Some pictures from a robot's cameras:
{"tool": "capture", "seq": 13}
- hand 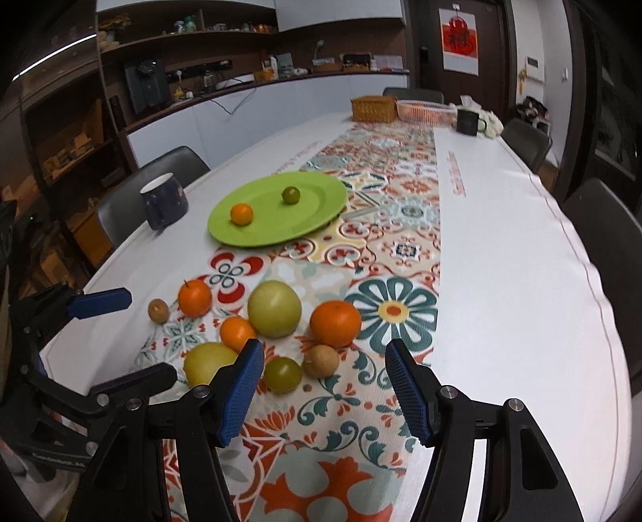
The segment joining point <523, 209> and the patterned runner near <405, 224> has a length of 25 centimeters.
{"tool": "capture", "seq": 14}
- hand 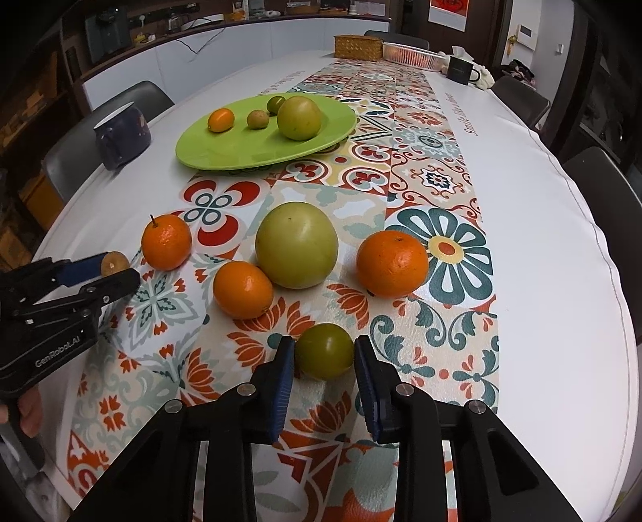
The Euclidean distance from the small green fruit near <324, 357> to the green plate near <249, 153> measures 22 centimeters.
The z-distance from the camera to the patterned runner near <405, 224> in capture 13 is 32 centimeters.
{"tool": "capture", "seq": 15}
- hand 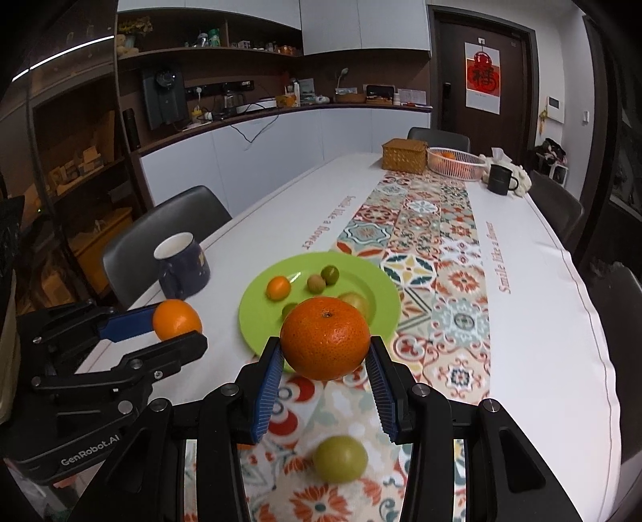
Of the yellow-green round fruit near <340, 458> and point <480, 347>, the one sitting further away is point <480, 347>.
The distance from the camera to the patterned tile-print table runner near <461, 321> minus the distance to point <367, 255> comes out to -13 centimeters.
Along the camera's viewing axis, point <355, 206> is 60 centimeters out.
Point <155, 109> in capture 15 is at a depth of 85 centimeters.
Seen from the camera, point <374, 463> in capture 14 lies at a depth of 10 centimeters.
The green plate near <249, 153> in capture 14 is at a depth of 23 centimeters.
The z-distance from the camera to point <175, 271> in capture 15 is 34 centimeters.
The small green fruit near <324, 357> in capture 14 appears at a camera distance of 11 centimeters.
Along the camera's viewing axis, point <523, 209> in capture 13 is 33 centimeters out.
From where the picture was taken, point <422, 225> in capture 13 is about 31 centimeters away.
